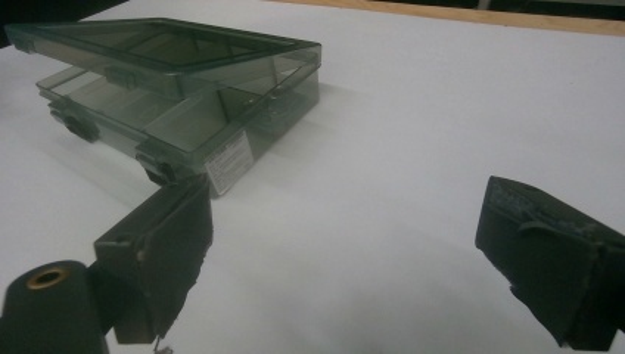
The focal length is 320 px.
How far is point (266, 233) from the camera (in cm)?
18.2
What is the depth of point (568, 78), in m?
0.252
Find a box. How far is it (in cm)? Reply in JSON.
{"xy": [187, 92], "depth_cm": 15.2}
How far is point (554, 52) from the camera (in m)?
0.283
